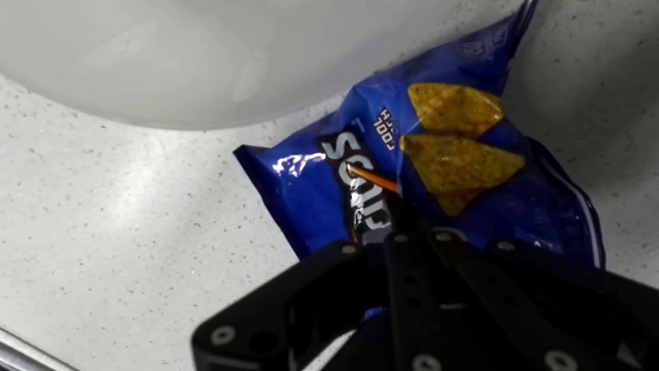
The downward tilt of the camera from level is 65°.
